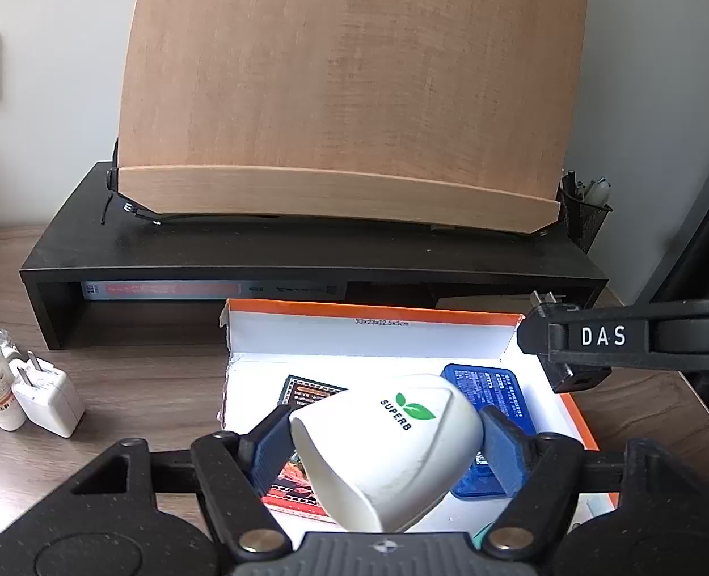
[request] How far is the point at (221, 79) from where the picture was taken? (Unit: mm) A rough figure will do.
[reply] 271 millimeters
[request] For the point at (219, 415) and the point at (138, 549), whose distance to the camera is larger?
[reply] The point at (219, 415)
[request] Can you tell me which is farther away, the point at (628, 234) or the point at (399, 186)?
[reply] The point at (628, 234)
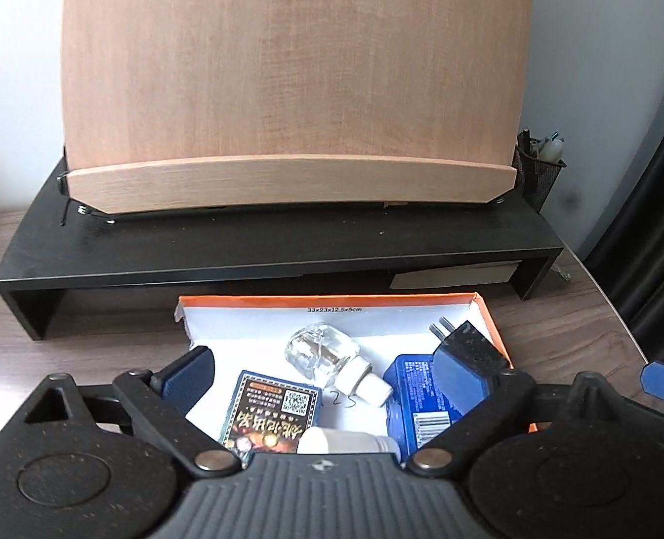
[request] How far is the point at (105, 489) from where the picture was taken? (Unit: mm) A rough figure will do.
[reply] 45 millimeters
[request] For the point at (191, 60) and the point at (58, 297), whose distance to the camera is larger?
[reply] The point at (58, 297)
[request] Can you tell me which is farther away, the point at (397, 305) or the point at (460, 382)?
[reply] The point at (397, 305)
